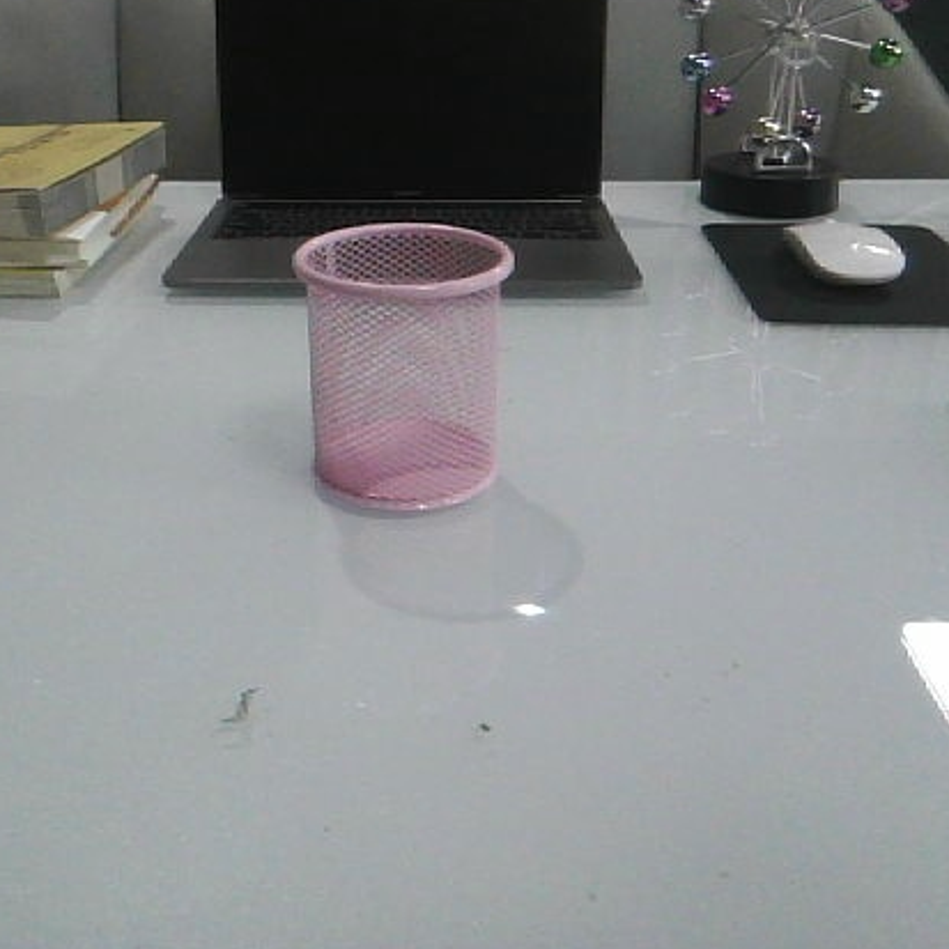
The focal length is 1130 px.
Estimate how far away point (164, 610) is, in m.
0.406
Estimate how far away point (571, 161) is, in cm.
88.4
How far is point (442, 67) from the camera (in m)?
0.874
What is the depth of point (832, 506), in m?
0.471
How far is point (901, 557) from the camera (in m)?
0.435
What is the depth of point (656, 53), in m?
1.136
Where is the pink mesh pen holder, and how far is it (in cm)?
(407, 318), 42.9 cm
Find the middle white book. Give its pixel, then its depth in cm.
(67, 242), 70.9 cm
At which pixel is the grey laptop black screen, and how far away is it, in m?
(446, 74), 0.874 m
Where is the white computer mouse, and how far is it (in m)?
(837, 253), 0.704 m
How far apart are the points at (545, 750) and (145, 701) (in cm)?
12.7
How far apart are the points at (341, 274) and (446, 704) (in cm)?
20.7
